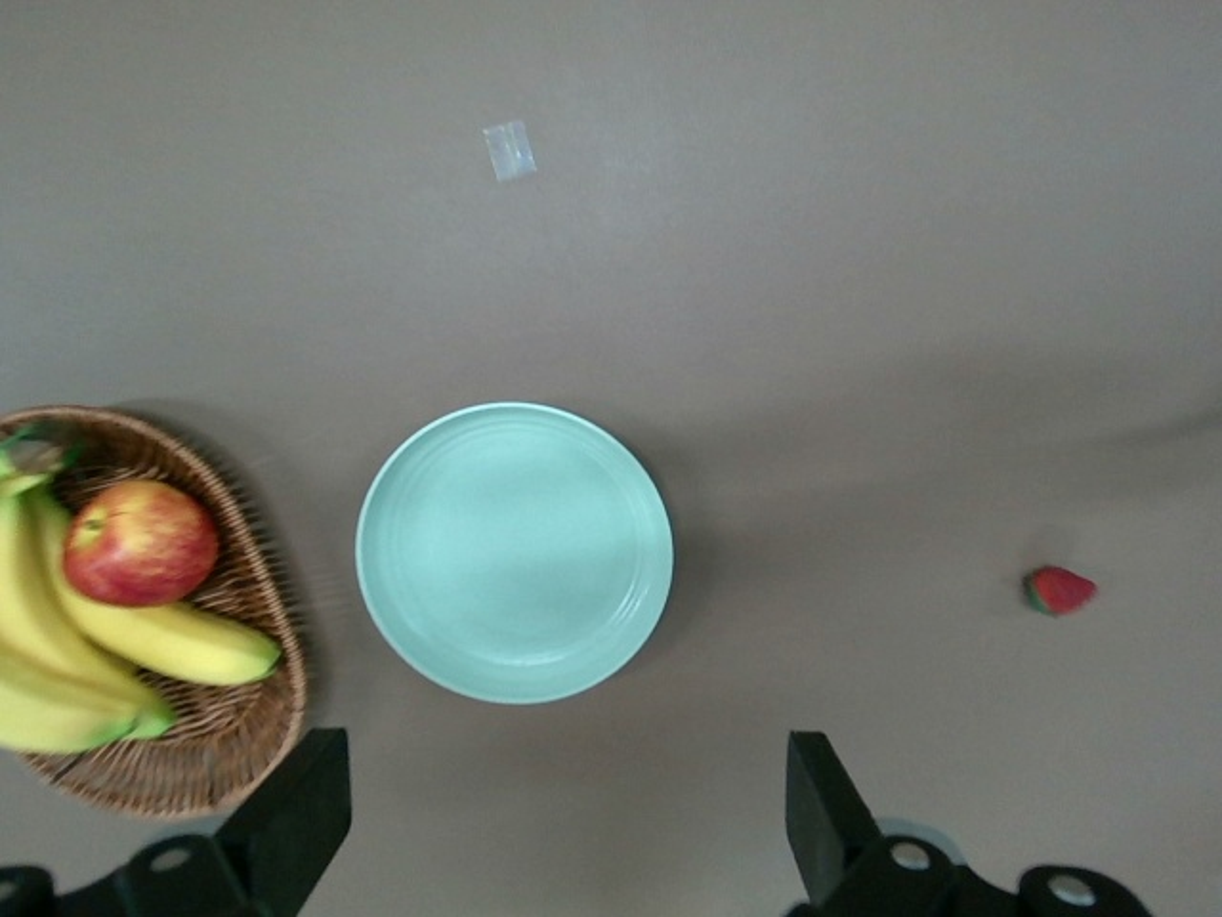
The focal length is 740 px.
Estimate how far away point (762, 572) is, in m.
0.494
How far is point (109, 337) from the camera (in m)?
0.454
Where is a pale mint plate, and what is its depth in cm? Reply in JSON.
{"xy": [516, 549], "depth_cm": 48.3}
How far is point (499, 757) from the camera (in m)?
0.522
